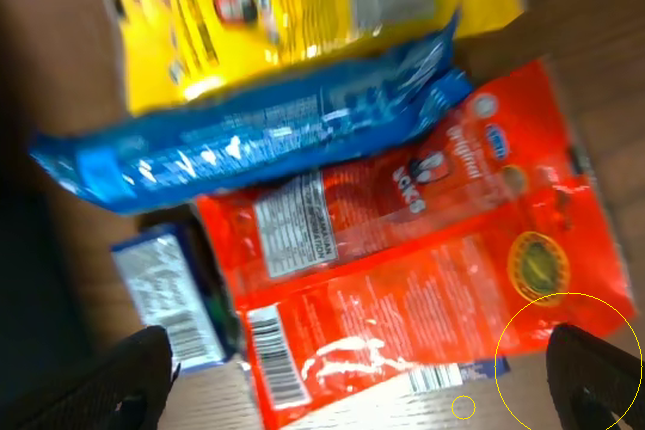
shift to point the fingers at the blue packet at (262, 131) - Left: 3.5 centimetres, up: 3.8 centimetres
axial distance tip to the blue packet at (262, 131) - 7.4 centimetres
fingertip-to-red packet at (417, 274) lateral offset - Right: 2.3 centimetres
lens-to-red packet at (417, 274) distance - 14.4 centimetres
